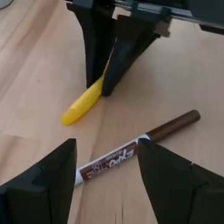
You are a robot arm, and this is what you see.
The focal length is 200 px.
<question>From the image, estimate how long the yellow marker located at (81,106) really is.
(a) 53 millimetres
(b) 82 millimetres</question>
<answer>(a) 53 millimetres</answer>
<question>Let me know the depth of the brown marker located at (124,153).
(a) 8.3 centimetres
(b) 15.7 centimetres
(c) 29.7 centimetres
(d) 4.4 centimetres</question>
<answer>(b) 15.7 centimetres</answer>
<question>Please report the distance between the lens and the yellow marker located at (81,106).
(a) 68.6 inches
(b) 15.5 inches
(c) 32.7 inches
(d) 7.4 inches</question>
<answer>(d) 7.4 inches</answer>
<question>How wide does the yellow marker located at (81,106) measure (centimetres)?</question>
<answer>1.5 centimetres</answer>
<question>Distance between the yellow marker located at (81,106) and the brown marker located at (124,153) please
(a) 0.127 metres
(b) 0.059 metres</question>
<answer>(b) 0.059 metres</answer>
